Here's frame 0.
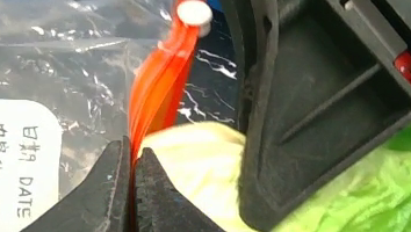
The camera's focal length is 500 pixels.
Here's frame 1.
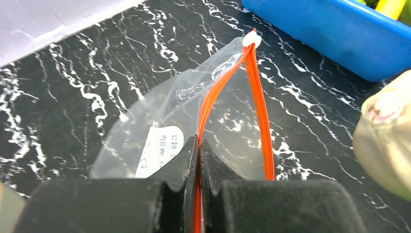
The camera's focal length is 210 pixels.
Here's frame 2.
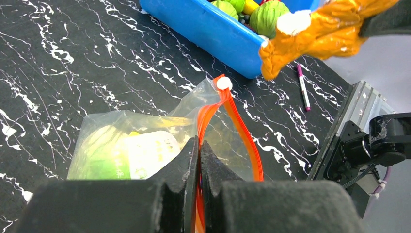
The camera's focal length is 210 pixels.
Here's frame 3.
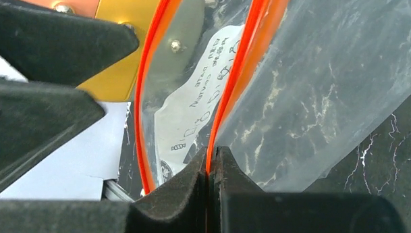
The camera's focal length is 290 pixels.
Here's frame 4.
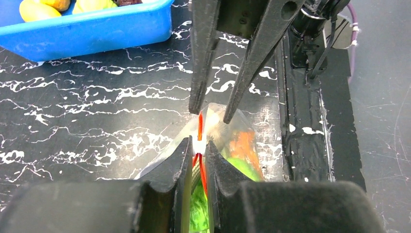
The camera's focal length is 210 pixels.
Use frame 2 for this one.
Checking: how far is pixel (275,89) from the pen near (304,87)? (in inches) 3.5
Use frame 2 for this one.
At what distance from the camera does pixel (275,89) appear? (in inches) 20.5
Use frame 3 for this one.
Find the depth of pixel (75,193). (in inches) 26.5
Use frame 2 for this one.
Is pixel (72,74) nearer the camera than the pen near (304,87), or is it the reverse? pixel (72,74)
